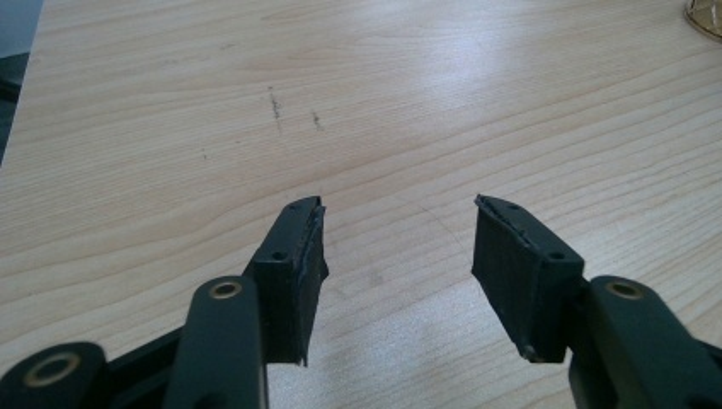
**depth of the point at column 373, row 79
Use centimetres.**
approximately 23.0 centimetres

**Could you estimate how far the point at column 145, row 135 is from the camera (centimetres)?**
approximately 21.1 centimetres

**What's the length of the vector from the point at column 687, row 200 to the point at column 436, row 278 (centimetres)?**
approximately 12.7 centimetres

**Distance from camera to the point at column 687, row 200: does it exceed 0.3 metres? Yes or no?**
no

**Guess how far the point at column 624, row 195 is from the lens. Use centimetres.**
approximately 17.5 centimetres

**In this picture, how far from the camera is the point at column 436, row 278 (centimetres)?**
approximately 15.6 centimetres

